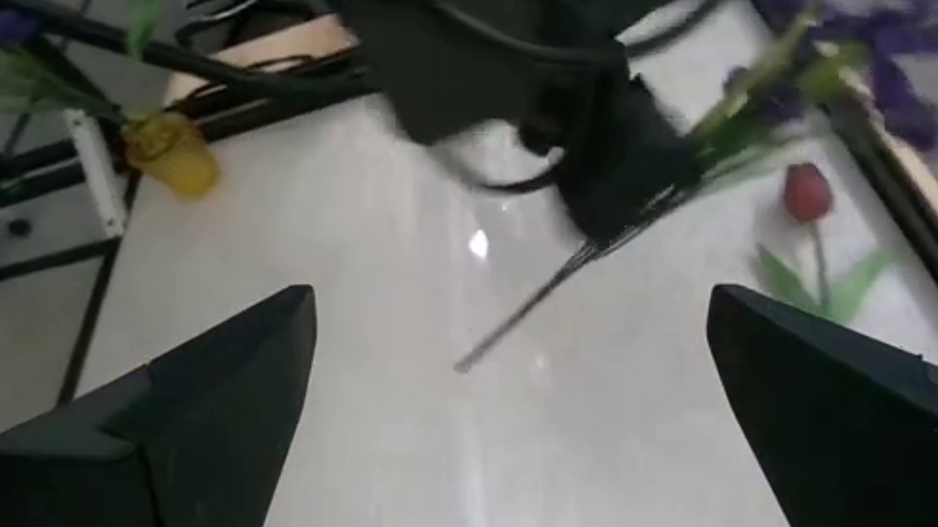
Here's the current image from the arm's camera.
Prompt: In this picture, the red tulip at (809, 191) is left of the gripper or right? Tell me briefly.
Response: Right.

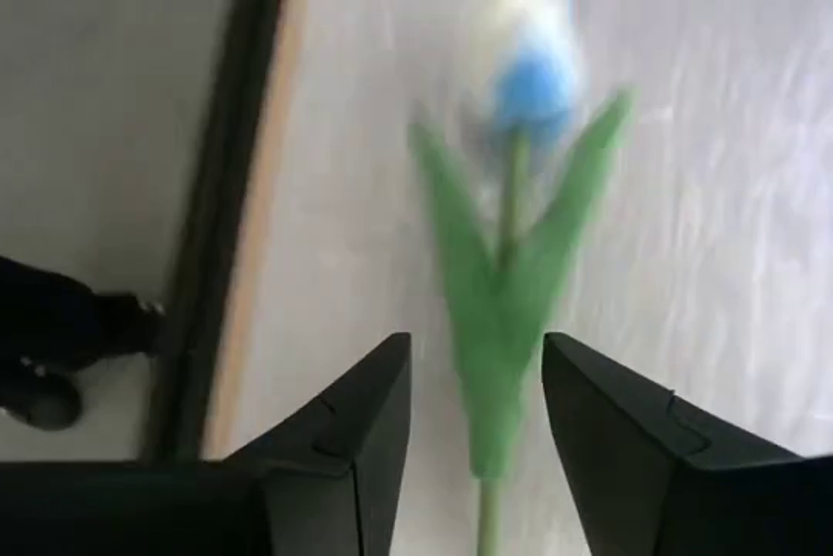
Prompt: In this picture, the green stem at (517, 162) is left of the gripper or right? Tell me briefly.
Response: Right.

